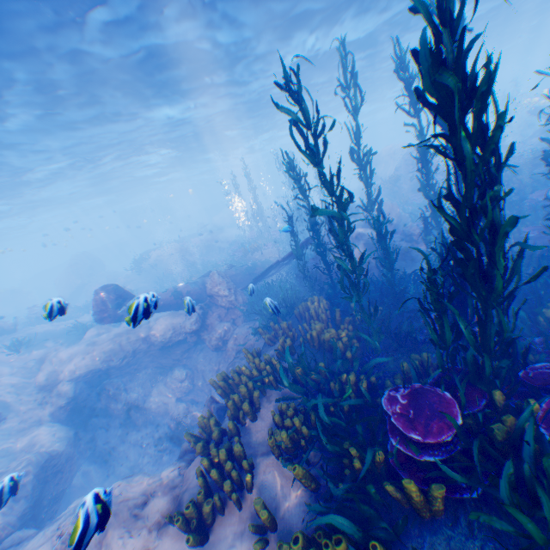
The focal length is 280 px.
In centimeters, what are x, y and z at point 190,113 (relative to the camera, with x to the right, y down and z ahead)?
(-673, -1281, 2186)

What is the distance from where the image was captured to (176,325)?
44.4 ft

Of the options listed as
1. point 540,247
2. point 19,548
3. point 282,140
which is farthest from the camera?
point 282,140

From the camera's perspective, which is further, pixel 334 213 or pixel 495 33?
pixel 495 33

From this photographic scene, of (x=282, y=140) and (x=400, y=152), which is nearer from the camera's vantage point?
(x=400, y=152)

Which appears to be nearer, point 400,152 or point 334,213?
point 334,213

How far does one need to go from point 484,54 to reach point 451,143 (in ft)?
170

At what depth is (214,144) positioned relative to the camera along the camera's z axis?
3447 centimetres

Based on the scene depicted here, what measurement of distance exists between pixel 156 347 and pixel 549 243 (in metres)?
15.9

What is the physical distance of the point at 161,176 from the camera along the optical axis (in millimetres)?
42812

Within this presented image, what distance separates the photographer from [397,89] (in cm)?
4022

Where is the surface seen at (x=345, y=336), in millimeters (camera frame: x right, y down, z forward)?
(1763, 1547, 6922)

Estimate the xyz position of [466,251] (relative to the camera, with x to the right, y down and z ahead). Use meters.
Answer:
(2.41, -0.30, 3.46)

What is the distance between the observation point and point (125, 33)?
1117 cm

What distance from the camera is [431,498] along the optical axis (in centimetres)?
332

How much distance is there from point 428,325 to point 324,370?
2.75m

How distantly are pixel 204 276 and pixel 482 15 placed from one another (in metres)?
31.4

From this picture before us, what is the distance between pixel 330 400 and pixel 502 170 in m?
4.31

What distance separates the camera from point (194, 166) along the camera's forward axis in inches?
1724

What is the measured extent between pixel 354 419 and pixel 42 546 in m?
6.45

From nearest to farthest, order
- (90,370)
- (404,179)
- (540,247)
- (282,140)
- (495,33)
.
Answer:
(540,247)
(90,370)
(404,179)
(495,33)
(282,140)

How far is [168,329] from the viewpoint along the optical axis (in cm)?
1345

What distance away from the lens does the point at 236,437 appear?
17.1ft
